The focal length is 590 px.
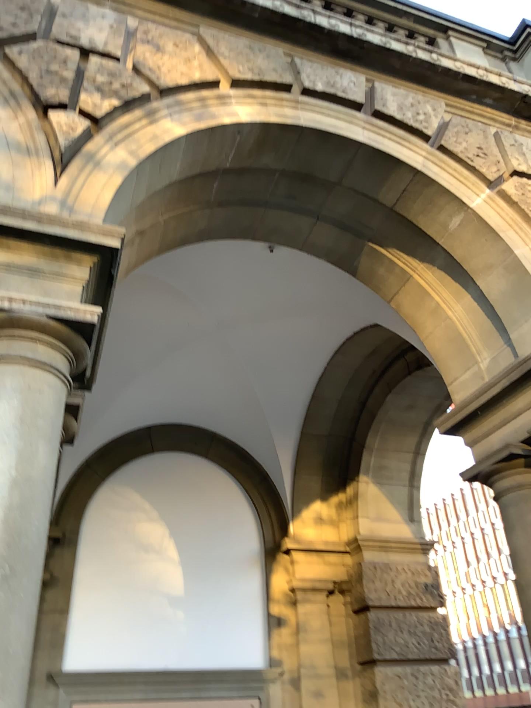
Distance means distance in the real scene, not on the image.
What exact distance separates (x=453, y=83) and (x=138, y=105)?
243cm

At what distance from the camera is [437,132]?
3.94 metres

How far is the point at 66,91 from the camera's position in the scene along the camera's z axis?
289cm

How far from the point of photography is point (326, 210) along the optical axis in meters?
4.20

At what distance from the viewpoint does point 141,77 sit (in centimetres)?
318

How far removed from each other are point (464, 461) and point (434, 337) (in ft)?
3.07

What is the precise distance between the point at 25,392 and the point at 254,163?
2.27 meters

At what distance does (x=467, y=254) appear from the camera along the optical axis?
3.84 meters

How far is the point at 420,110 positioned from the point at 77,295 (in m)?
2.75

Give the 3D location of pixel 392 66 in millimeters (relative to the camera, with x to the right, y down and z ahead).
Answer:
(899, -1963, 4113)

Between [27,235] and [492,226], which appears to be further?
[492,226]

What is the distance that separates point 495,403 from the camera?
371cm

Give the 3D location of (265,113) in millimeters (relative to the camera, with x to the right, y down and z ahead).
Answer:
(7, -1383, 3480)

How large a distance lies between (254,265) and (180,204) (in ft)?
3.56

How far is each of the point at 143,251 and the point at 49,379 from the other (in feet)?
6.36

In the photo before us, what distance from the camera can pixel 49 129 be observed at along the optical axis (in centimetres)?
273

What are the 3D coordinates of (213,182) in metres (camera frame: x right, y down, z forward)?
(-0.33, -1.06, 3.78)

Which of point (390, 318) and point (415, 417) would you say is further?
point (390, 318)

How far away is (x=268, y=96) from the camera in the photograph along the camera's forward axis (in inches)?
140

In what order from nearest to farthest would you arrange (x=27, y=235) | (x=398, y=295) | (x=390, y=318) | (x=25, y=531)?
(x=25, y=531)
(x=27, y=235)
(x=398, y=295)
(x=390, y=318)

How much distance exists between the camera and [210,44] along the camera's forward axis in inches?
140

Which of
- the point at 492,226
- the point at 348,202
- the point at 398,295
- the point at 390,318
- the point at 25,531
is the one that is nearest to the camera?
the point at 25,531

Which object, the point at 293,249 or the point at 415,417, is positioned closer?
the point at 415,417
